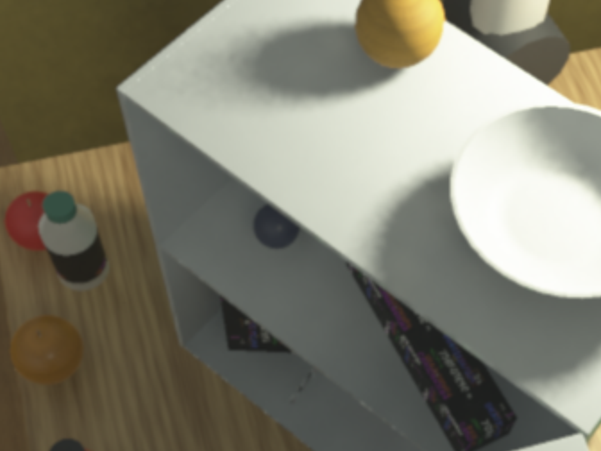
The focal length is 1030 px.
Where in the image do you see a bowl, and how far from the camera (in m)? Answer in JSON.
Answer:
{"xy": [566, 199], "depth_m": 0.669}

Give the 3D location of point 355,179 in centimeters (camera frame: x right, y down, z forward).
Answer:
(3.6, -3.0, 68.1)

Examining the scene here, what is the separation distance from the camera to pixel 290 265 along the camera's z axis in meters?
0.880

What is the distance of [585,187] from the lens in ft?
2.211

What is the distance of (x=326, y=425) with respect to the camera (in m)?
1.017

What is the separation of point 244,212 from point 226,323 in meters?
0.145

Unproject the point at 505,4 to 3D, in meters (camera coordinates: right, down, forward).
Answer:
(0.189, -0.204, 0.957)

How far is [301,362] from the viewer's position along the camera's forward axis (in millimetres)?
1053

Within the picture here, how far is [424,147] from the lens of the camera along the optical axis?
0.695 meters

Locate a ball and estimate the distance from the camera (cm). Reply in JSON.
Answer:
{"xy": [274, 228], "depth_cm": 85.8}

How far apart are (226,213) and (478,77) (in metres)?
0.278

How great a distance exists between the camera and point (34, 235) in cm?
108.7

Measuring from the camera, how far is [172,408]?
3.390 feet

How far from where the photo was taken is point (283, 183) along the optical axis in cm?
68.0
